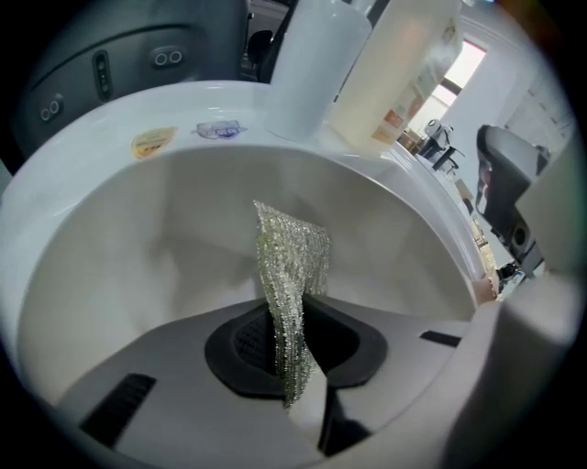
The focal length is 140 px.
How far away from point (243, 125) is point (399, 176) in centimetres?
23.8

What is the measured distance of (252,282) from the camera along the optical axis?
11.6 centimetres

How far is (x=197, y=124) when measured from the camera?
0.09 metres

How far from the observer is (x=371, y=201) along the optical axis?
0.11m

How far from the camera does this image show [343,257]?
0.451 ft

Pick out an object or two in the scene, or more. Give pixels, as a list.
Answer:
- scrubber (292, 267)

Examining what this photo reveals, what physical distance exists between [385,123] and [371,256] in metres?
0.15

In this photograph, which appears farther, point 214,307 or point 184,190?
point 214,307

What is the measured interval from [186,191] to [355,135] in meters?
0.17

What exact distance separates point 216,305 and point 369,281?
15.3 centimetres

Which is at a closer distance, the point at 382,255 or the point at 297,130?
the point at 297,130

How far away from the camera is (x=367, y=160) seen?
16.0 centimetres

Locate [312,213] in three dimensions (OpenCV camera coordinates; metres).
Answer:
(0.019, -0.015, 0.123)

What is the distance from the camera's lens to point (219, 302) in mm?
100

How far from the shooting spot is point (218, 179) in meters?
0.08

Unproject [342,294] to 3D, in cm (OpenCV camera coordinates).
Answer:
(5.5, 7.0, 13.6)

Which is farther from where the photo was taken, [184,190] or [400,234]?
[400,234]

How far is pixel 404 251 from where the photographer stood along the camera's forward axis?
0.12m
